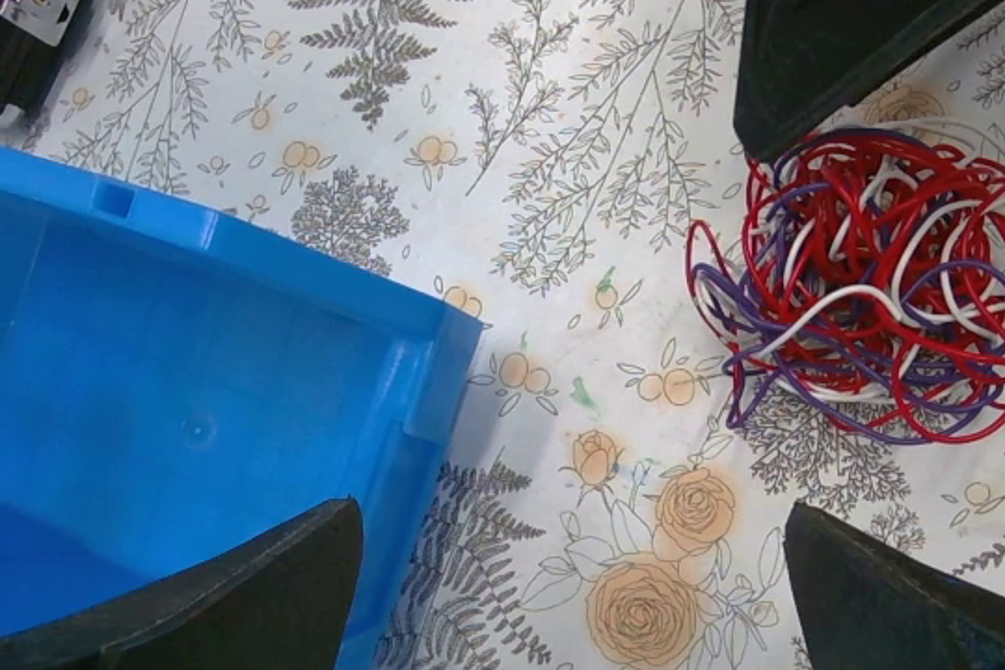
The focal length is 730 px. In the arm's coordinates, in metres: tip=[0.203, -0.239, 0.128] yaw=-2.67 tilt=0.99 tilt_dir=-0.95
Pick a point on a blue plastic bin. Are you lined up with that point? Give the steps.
Blue plastic bin: pixel (209, 378)
Where the gripper would land if it went straight down: (645, 515)
Error right in the picture ≈ -0.179 m
Error up in the picture ≈ 0.053 m
Picture right, in the arm's axes = (cos(yaw), sin(yaw)) = (cos(-2.67), sin(-2.67)) = (-0.891, -0.454)
Picture up, in the arm's axes = (-sin(yaw), cos(yaw)) = (0.454, -0.891)
Move = error right · picture right + error up · picture up = -0.179 · (-0.891, -0.454) + 0.053 · (0.454, -0.891) = (0.184, 0.034) m
Goal = tip + move = (0.203, -0.239) + (0.184, 0.034) = (0.387, -0.205) m
Length of the move = √(0.184² + 0.034²) = 0.187 m
Lined up (within 0.02 m)? 0.187 ≥ 0.02, so no
